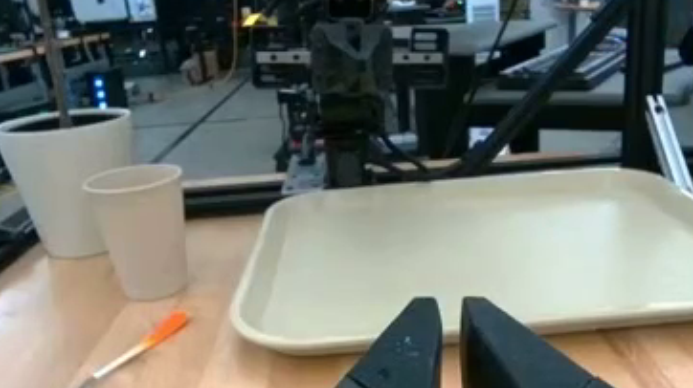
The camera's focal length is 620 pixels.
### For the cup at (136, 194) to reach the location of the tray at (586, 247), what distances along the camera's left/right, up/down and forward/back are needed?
15.4 in to the right, 1.8 in down, 3.0 in forward

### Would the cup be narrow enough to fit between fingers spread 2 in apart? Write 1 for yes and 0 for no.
0

